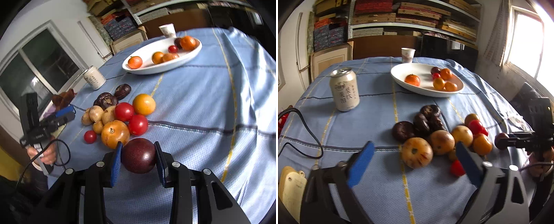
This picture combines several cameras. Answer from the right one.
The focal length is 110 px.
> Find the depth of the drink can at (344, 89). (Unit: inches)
around 7.0 in
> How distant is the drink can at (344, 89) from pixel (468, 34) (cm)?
around 179.3 cm
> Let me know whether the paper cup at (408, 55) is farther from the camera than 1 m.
no
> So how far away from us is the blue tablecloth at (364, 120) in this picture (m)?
around 0.203 m
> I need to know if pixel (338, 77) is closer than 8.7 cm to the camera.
no
